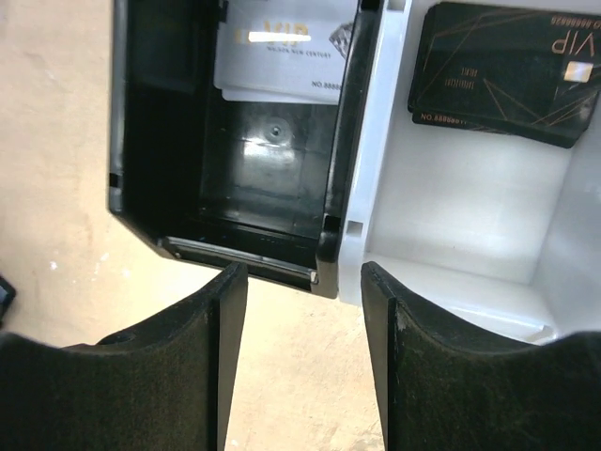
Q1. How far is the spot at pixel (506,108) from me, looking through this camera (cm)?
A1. Roughly 19.1 cm.

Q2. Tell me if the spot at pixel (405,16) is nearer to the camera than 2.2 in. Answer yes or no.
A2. No.

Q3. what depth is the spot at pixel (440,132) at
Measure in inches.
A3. Somewhere near 8.4 in.

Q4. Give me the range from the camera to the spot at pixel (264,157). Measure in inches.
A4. The camera is 9.5 in from the spot at pixel (264,157).

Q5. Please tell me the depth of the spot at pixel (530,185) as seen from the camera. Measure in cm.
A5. I'd say 20.7 cm.

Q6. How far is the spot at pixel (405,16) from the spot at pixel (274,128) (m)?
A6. About 0.113 m, straight-line.

